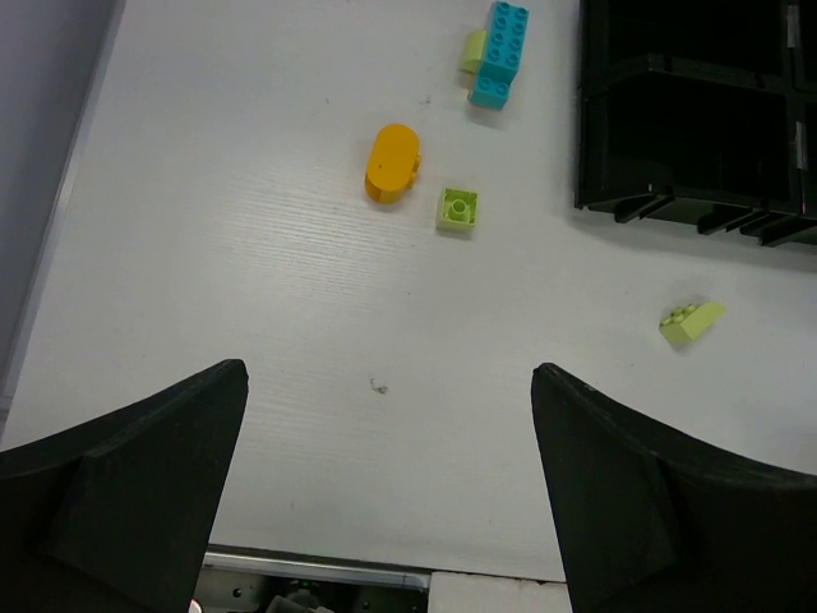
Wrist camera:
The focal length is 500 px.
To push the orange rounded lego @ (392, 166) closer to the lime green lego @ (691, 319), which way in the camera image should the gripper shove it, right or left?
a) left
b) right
b
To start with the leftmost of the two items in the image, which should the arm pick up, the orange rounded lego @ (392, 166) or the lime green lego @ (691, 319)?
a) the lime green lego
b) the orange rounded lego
b
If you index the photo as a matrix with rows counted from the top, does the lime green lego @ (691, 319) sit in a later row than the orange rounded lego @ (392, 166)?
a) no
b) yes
b
